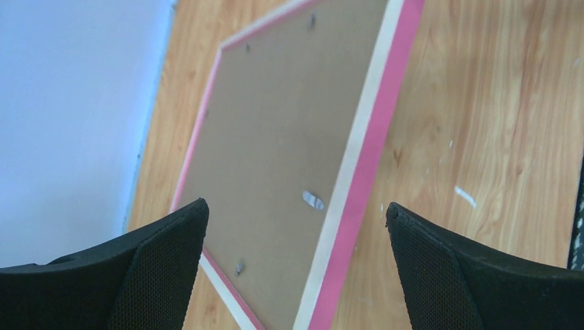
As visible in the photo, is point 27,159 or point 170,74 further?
point 170,74

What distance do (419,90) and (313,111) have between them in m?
0.235

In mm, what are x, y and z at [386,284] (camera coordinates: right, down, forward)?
(121, 159, 405)

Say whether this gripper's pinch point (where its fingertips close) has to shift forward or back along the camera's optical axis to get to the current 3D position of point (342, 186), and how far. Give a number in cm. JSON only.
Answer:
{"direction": "forward", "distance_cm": 5.3}

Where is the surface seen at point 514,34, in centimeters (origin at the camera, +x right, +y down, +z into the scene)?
(28.1, -17.3, 38.0)

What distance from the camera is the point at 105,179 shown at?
1.910 ft

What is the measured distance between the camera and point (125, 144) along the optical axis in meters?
0.608

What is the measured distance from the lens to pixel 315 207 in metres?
0.222

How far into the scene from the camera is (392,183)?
417mm

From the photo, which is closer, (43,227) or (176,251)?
(176,251)

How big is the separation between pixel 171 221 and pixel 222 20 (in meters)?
0.569

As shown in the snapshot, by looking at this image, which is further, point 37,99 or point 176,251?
point 37,99

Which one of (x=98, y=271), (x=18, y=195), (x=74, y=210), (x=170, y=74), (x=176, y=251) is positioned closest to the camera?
(x=98, y=271)

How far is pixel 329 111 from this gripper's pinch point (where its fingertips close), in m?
0.111

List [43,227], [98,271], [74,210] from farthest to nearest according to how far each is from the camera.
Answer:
[74,210], [43,227], [98,271]

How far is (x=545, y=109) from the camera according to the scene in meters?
0.358

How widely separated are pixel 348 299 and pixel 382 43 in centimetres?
35.0

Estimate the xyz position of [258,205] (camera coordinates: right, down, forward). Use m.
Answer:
(-0.038, 0.037, 0.296)

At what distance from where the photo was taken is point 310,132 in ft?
0.826

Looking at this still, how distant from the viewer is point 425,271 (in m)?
0.100

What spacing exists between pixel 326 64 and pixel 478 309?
0.728 ft

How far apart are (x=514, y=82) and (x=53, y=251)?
765mm

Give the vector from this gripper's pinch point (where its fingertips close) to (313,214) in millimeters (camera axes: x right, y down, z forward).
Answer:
(13, 16, 73)

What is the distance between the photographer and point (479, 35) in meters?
0.396

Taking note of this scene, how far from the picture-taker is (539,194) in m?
0.350

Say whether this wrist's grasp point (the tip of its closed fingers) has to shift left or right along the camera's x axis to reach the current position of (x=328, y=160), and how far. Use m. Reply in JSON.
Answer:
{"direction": "right", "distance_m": 0.024}
